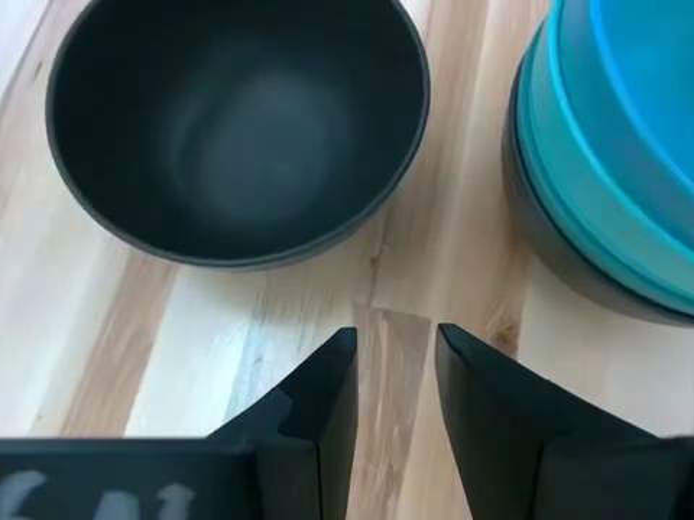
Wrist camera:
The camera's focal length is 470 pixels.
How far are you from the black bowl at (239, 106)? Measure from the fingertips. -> 18.5 centimeters.
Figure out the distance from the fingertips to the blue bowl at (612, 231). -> 7.8 centimeters.
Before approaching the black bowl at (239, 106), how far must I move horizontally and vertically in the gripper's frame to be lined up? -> 7.0 centimeters left / 5.0 centimeters up.
